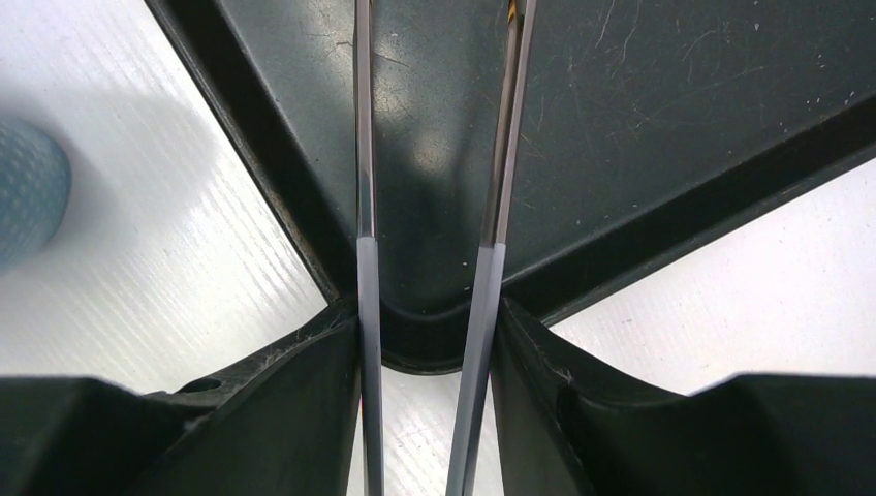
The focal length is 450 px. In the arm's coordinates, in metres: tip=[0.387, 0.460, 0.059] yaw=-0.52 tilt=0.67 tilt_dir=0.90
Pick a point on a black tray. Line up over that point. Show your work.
Black tray: at (700, 102)
Where the gripper would land: (417, 269)
Gap right in the image ≈ 0.120 m
Gap up in the image ≈ 0.070 m
Image right, in the arm's axes = (cos(yaw), sin(yaw)) = (cos(-0.52), sin(-0.52)) = (0.868, -0.497)
Image up, in the arm's axes = (-sin(yaw), cos(yaw)) = (0.497, 0.868)
Move = gap right × image right + gap up × image up = 0.120 × (0.868, -0.497) + 0.070 × (0.497, 0.868) = (0.139, 0.001) m
Target = tip + move = (0.387, 0.460) + (0.139, 0.001) = (0.526, 0.461) m
Length of the move = √(0.139² + 0.001²) = 0.139 m
Already lined up (within 0.02 m)? 0.139 ≥ 0.02, so no
